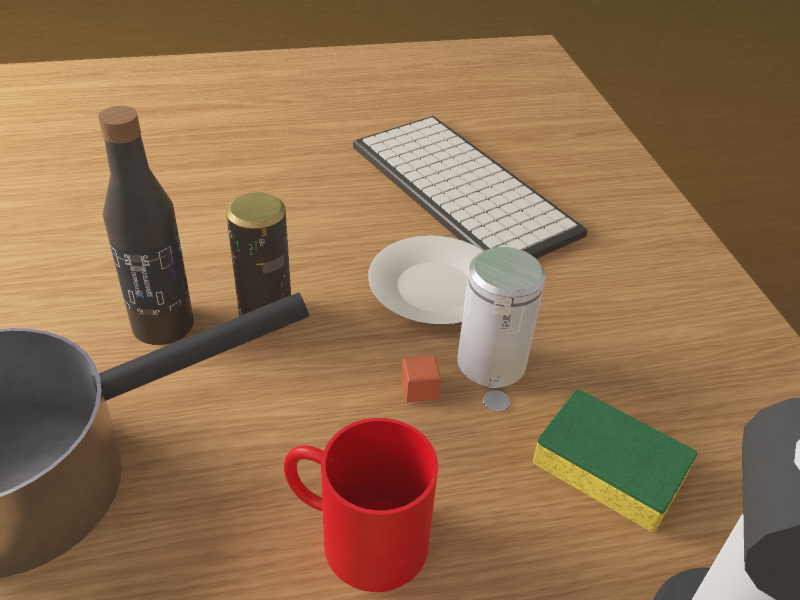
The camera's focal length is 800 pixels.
1. If I'm looking through this camera, how far away is the sponge near (614, 458)?
Options: 0.300m | 0.652m | 0.442m | 0.961m
0.652m
2. which one closer to camera, the cube near (421, 378) or the plate near (423, 278)?
Options: the plate | the cube
the cube
3. nearer the camera? the keyboard near (468, 189) or the spot at (439, 567)
Options: the keyboard near (468, 189) | the spot at (439, 567)
the spot at (439, 567)
4. What's the camera's distance to the spot at (738, 534)?
Options: 0.877m | 0.472m | 1.629m
0.472m
5. Tell me how far into the scene the spot at (527, 563) sits, measured from the camera.
Options: 0.322m | 0.616m | 0.168m | 0.088m
0.616m
6. the depth at the spot at (28, 142)?
Options: 0.448m | 1.026m | 0.296m | 0.678m
1.026m
7. Let me know the depth of the spot at (731, 448).
Options: 0.707m | 1.316m | 0.380m
0.707m
8. Is the spot at (582, 483) nearer the camera than the spot at (513, 203) is?
Options: No | Yes
Yes
